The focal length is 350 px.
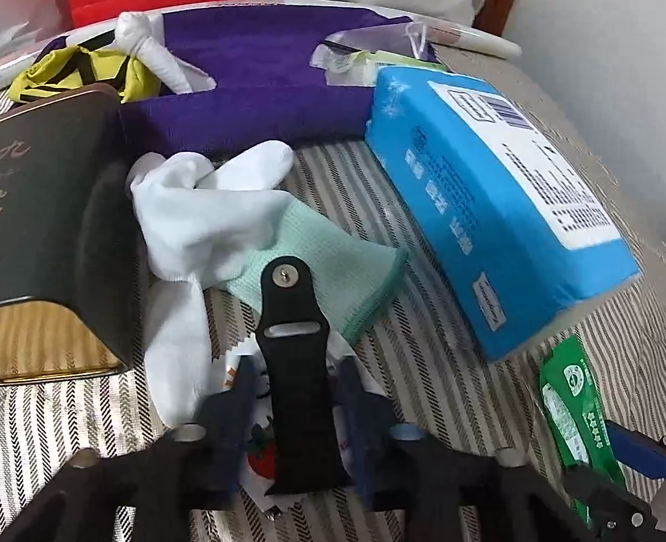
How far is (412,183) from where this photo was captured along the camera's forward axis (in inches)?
6.88

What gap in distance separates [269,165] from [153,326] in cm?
8.3

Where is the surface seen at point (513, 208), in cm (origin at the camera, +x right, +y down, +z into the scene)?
(6.9, -2.3, 11.8)

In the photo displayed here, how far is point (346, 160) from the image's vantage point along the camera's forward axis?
0.205m

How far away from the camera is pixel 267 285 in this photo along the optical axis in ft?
0.384

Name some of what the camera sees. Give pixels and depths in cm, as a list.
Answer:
- black strap [296,367]: 11.3 cm

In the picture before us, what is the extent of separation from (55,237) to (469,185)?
146mm

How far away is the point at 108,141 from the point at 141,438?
0.386ft

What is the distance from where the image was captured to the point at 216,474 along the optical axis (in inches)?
2.57

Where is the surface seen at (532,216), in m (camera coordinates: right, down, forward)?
(0.076, -0.020, 0.116)

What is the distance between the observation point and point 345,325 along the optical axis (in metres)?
0.134

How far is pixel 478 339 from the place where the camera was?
146mm

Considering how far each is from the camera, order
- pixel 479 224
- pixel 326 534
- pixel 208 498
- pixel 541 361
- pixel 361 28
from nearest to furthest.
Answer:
pixel 208 498
pixel 326 534
pixel 479 224
pixel 541 361
pixel 361 28

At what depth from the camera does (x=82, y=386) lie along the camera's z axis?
0.349ft

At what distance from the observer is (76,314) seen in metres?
0.075

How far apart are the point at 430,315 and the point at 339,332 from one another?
0.156 ft

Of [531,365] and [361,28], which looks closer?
[531,365]

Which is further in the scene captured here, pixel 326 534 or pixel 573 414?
pixel 573 414
